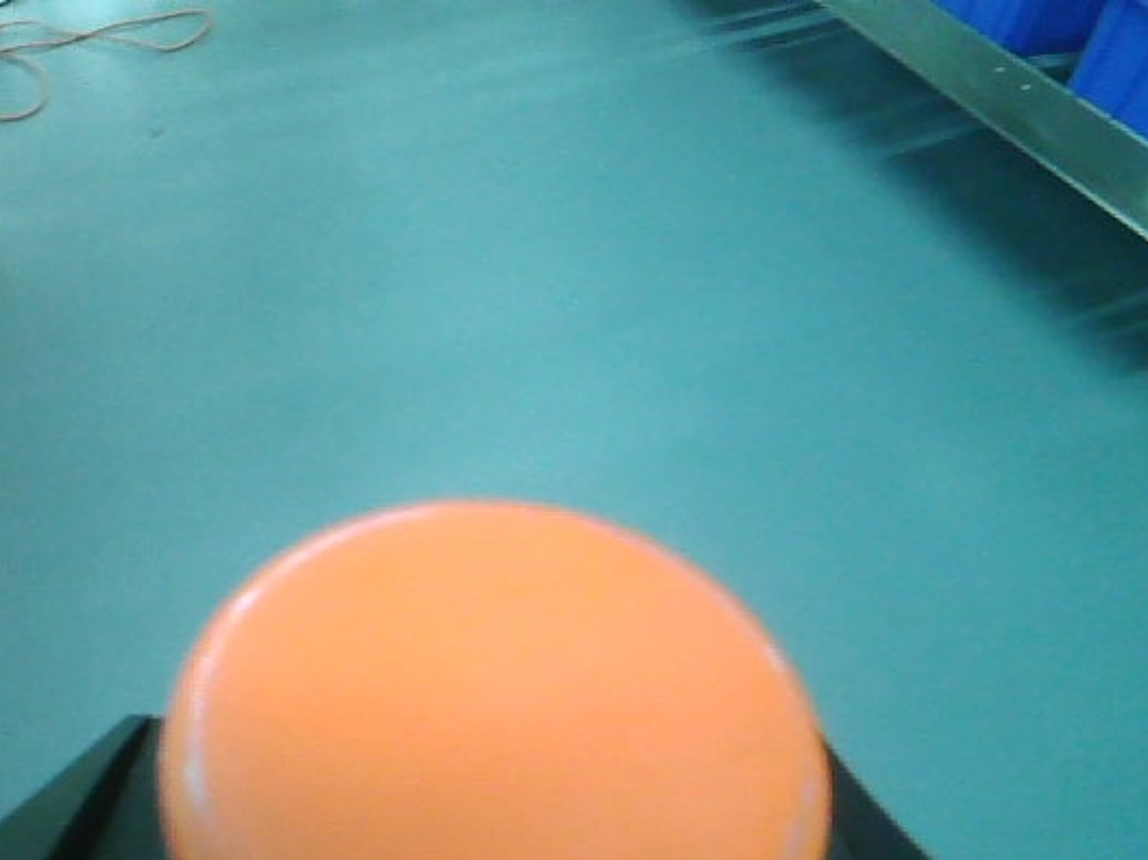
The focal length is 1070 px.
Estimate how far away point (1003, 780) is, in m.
1.149
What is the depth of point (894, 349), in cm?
162.7
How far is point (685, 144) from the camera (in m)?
2.058
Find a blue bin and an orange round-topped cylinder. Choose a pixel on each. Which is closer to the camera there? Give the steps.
Blue bin: pixel (1122, 70), depth ≈ 162.3 cm
Orange round-topped cylinder: pixel (499, 793), depth ≈ 8.6 cm
Compare the depths: 8.6 < 162.3
Answer: orange round-topped cylinder
